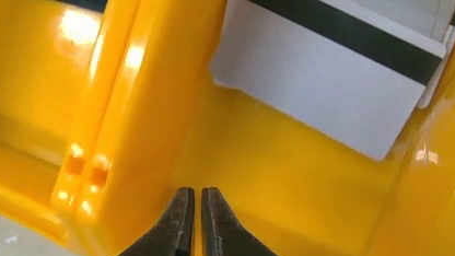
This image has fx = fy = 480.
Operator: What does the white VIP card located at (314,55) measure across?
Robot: The breadth of the white VIP card located at (314,55) is about 5.4 centimeters.
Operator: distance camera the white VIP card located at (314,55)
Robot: In this image, the depth of the white VIP card located at (314,55) is roughly 20.4 centimeters.
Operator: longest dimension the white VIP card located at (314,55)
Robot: The estimated length of the white VIP card located at (314,55) is 8.9 centimeters.
